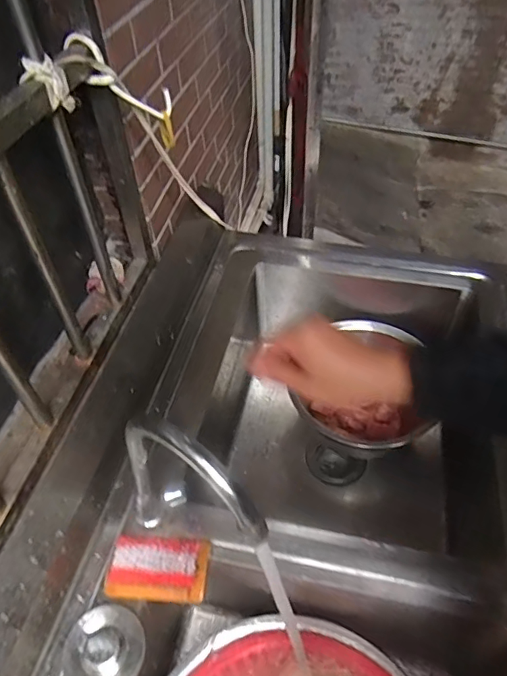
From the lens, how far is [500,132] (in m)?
2.32

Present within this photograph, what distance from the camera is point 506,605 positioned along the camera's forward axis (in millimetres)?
539

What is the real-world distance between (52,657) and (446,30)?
2.46 metres

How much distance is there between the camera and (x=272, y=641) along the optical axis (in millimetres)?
648

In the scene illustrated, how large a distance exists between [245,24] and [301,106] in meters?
0.32

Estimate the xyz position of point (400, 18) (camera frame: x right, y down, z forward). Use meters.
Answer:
(0.620, -1.343, 2.076)

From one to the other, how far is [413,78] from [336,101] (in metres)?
0.36

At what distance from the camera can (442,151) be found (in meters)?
2.40

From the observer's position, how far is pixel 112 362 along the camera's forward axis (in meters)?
0.64

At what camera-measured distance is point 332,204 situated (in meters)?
2.03

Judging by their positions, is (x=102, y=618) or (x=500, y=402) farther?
(x=102, y=618)

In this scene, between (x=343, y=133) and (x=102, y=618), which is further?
(x=343, y=133)

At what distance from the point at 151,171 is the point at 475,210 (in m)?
1.90

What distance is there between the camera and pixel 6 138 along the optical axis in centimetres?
44.9

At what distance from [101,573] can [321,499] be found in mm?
461

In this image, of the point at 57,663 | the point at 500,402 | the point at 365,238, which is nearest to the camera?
the point at 500,402

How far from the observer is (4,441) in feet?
1.96

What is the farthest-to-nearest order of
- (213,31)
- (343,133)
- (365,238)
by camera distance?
(343,133)
(365,238)
(213,31)

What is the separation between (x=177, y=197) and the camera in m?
0.85

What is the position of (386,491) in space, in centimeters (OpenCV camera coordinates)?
(24.1, 27.9, 89.5)

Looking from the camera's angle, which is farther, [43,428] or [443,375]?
[43,428]

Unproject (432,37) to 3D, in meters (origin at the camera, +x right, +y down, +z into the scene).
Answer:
(0.762, -1.281, 2.101)

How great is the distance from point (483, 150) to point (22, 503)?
8.427 ft
